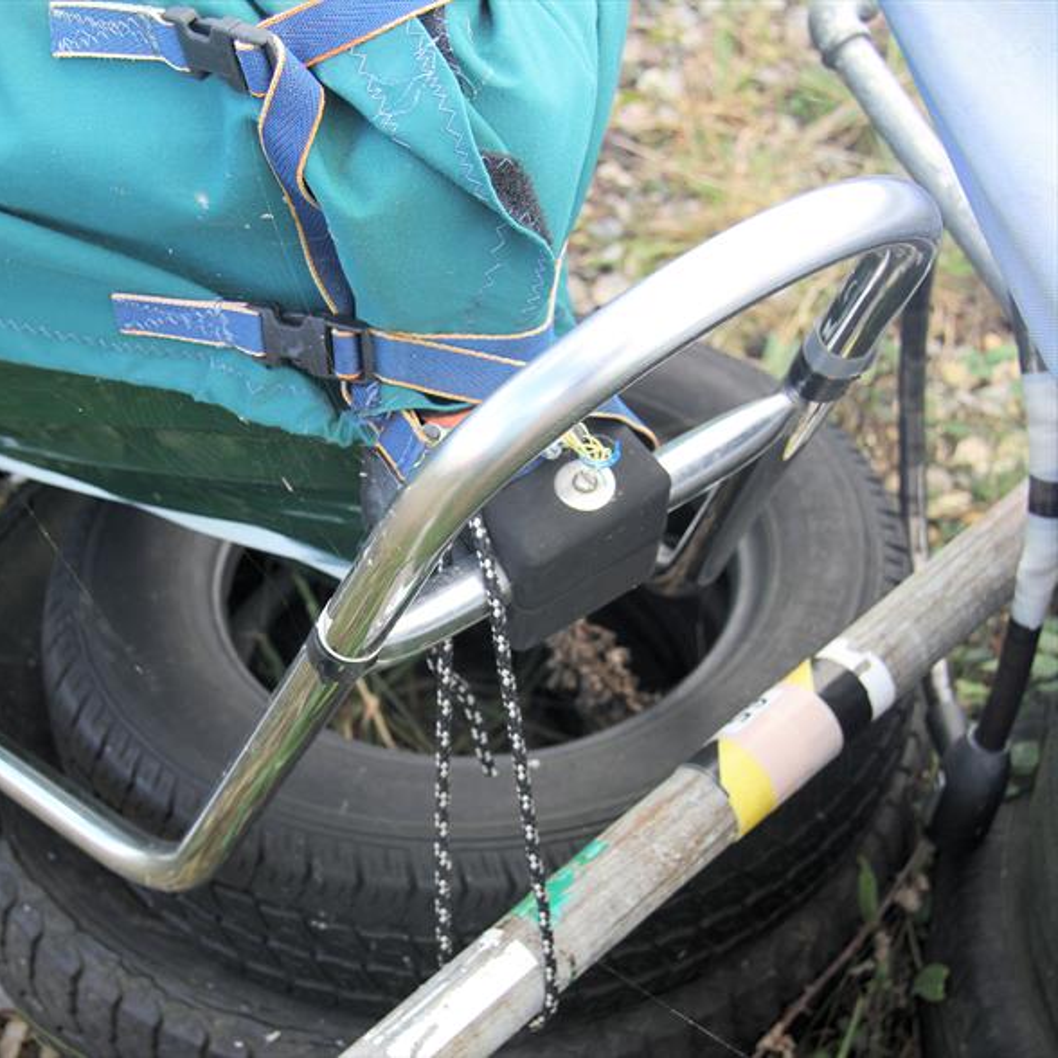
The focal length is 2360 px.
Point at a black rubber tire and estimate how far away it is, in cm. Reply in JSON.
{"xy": [375, 801], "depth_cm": 168.0}
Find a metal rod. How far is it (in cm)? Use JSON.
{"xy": [616, 366], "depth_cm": 118.8}
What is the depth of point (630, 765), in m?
1.69
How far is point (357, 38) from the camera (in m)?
1.32
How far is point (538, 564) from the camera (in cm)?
133.1
